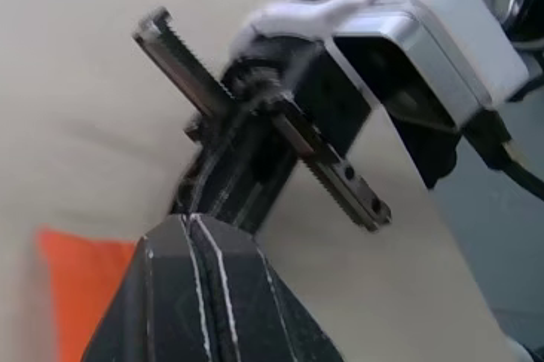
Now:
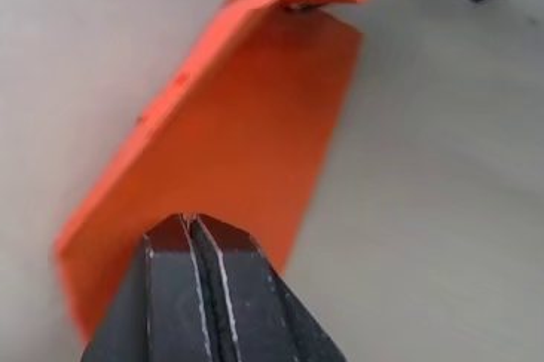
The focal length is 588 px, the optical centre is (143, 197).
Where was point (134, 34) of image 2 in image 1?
hidden
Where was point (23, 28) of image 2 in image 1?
out of view
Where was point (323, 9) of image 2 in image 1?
hidden
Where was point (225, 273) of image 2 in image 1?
on the gripper
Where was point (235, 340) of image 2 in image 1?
on the gripper
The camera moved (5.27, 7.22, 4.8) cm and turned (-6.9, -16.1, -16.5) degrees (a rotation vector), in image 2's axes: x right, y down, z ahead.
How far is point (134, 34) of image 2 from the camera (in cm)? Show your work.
Match in image 1: hidden, so can't triangulate
Depth by eye ≈ 14.2 cm
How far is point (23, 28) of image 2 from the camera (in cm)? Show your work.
Match in image 1: out of view, so can't triangulate
Depth by eye ≈ 13.7 cm
